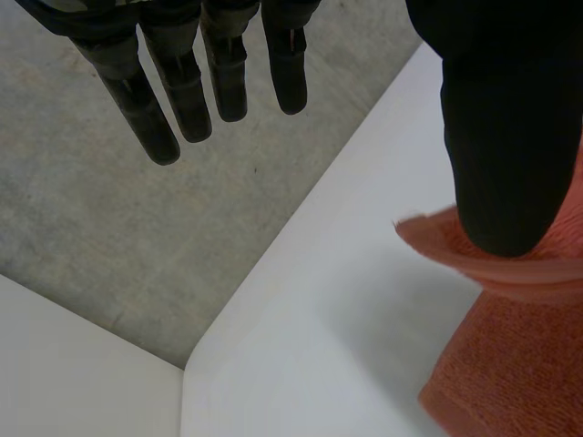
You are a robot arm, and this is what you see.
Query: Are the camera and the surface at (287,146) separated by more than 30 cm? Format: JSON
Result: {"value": true}
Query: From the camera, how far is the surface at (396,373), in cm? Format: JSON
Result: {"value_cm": 23.8}
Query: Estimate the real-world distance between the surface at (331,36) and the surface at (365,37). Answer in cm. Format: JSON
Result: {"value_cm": 6.4}
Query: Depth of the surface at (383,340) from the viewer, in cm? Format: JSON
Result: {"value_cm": 26.6}
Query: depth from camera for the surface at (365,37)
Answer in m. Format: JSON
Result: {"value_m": 0.617}
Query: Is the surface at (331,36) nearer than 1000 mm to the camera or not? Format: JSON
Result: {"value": true}
